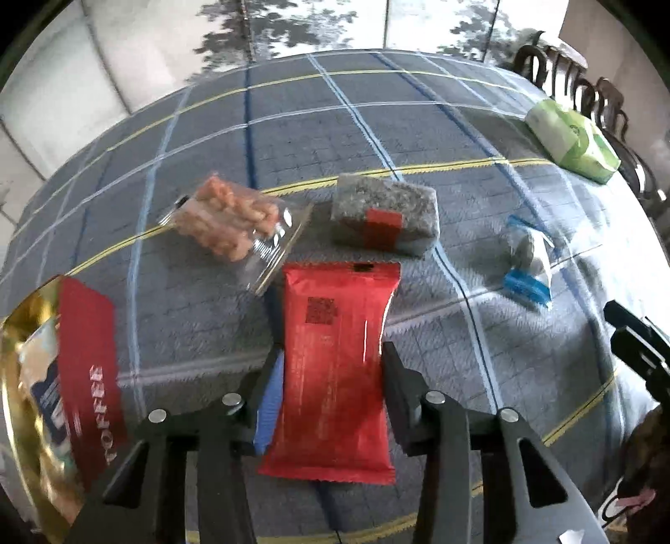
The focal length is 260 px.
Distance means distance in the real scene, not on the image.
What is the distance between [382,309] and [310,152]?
140mm

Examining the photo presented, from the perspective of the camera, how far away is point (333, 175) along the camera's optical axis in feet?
0.570

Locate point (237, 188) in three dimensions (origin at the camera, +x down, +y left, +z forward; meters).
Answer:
(-0.061, 0.062, 0.149)

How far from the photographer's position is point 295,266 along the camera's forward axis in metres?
0.131

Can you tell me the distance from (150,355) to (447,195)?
0.227 m

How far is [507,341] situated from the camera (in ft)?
0.409

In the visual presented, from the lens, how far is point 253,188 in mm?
171

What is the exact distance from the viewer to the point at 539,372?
0.115 meters

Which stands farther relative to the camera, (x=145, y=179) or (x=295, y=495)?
(x=145, y=179)

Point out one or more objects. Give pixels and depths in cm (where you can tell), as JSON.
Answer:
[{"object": "gold tin", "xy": [25, 335]}, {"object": "checked tablecloth", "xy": [419, 138], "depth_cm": 19.3}, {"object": "red label", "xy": [385, 220], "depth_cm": 12.6}, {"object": "flat red packet", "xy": [335, 373], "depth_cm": 10.7}, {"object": "small blue-ended wrapper", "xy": [526, 264], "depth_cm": 12.9}, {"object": "blue-and-white bag", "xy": [46, 377]}]

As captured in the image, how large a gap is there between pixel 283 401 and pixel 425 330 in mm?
80

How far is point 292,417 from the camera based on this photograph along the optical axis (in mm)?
98

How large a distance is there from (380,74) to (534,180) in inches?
9.39

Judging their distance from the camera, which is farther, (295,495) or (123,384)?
(123,384)

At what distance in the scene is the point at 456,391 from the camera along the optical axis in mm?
116

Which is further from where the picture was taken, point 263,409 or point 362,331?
point 362,331

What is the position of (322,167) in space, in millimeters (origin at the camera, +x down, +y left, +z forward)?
(-87, 9, 178)

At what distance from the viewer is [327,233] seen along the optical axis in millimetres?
152
